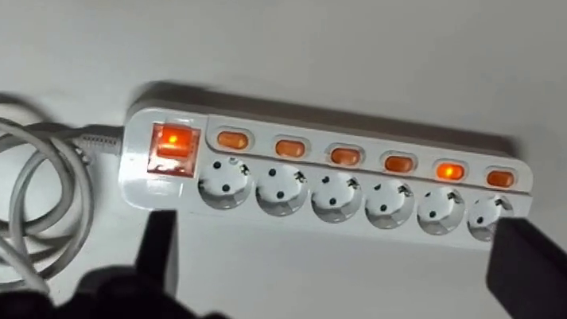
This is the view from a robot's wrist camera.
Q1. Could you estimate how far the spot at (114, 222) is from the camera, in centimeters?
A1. 43.7cm.

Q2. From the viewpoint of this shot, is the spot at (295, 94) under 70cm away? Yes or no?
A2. yes

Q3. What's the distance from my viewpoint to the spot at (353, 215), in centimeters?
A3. About 44.2cm from the camera.

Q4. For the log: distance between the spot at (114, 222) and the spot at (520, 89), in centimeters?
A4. About 33.8cm, straight-line.

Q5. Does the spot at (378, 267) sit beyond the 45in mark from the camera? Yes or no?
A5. no

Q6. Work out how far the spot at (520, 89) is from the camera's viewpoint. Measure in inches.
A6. Approximately 19.3in.

